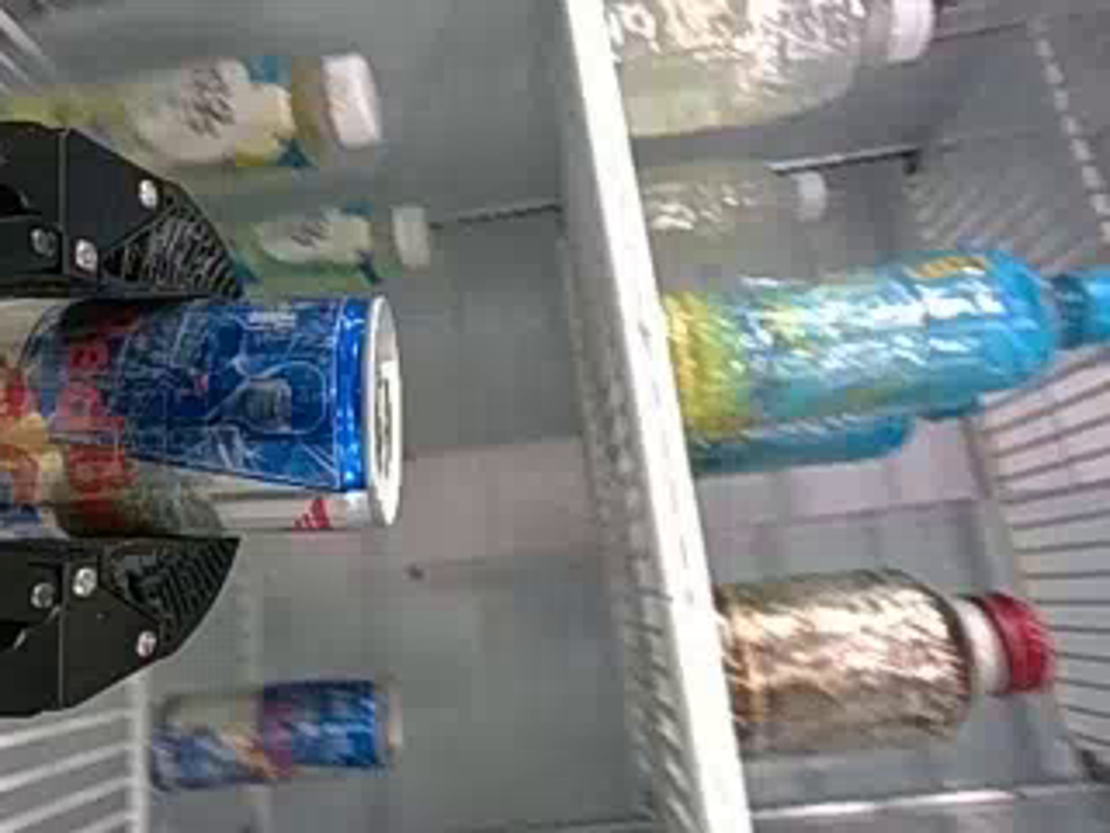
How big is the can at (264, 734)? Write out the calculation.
Physical size ≈ 13.8 cm
Opposite edges: (150, 749), (401, 717)
Size in the image = √((401 − 150)² + (749 − 717)²) = 253 px
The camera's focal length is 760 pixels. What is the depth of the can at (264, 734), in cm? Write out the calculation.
Distance from the camera = focal length × physical size ÷ size in the image = 760 × 13.8 ÷ 253 = 41.5 cm
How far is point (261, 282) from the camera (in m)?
0.499
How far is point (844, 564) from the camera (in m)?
0.558
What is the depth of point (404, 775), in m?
0.551
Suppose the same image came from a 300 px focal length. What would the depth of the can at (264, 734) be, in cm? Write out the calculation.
Distance from the camera = focal length × physical size ÷ size in the image = 300 × 13.8 ÷ 253 = 16.4 cm
